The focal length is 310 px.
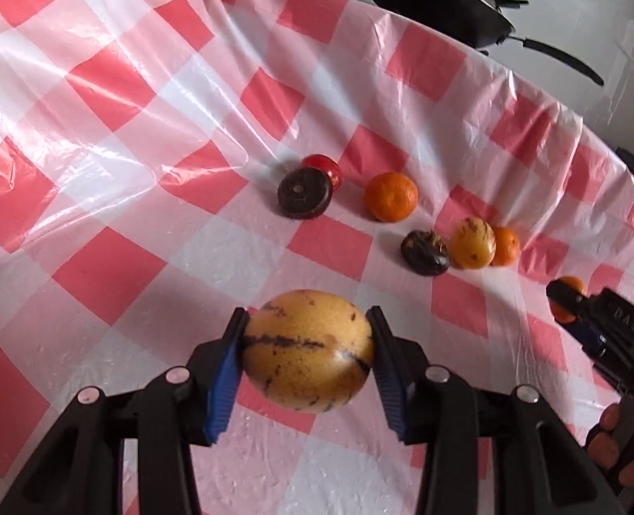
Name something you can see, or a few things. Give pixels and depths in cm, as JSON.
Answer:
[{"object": "dark round fruit", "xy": [304, 192], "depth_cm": 23.2}, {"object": "yellow striped melon", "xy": [308, 357], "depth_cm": 8.8}, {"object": "smaller striped melon", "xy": [472, 243], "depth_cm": 24.3}, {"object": "black pan", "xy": [438, 3], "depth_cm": 33.8}, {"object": "red-and-white checked plastic cloth", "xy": [108, 270], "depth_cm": 15.6}, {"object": "red tomato", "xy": [326, 166], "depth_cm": 25.3}]

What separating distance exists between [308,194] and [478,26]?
0.438 metres

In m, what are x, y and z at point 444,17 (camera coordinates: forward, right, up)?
(0.360, 0.209, 0.380)

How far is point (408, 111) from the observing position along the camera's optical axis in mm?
250

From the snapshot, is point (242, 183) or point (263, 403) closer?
point (263, 403)

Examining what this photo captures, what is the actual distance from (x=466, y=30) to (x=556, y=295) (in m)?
0.443

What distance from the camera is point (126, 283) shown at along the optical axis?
0.509 ft

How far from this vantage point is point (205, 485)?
0.331 feet

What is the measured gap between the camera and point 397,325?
199 mm

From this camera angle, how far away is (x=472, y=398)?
0.223ft

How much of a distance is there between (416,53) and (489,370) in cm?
26.1

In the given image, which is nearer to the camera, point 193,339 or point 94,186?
point 193,339

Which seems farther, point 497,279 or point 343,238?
point 497,279

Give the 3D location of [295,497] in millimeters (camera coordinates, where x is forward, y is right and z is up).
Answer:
(108, -9, -106)

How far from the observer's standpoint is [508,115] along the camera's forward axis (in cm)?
22.0

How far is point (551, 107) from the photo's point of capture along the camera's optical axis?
198mm

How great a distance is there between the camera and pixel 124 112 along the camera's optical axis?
16.5 cm

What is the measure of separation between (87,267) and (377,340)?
0.166 m
